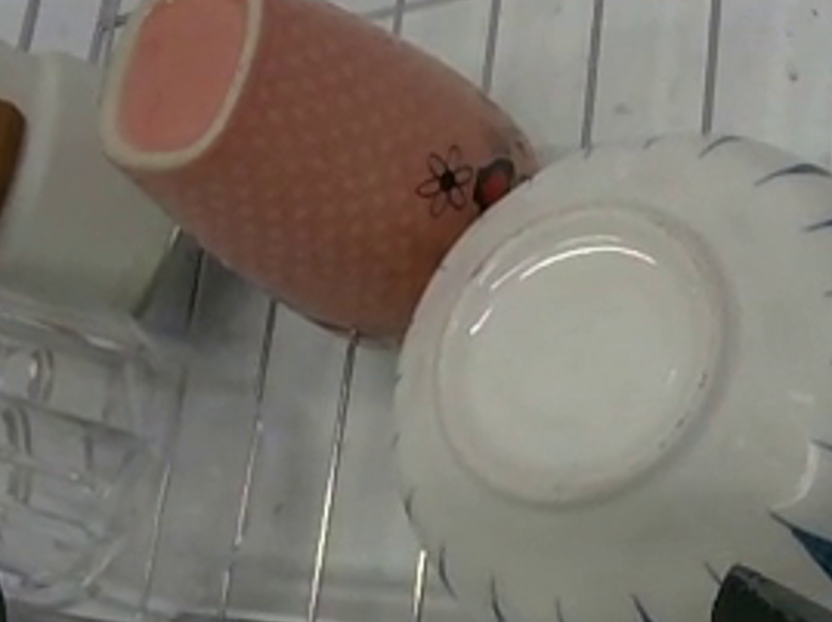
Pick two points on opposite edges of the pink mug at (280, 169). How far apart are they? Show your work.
Real size ≈ 5.6 cm
Edges: (222, 258), (376, 26)
Size in the image = √((376 − 222)² + (258 − 26)²) = 278 px
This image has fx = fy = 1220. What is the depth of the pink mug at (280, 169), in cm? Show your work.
Depth = focal length × real size / size in the image = 1220 × 5.6 / 278 = 24.6 cm
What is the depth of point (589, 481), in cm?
20.1
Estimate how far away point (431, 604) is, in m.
0.303
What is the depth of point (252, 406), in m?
0.357
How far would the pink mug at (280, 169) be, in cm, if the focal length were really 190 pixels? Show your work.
Depth = focal length × real size / size in the image = 190 × 5.6 / 278 = 3.8 cm
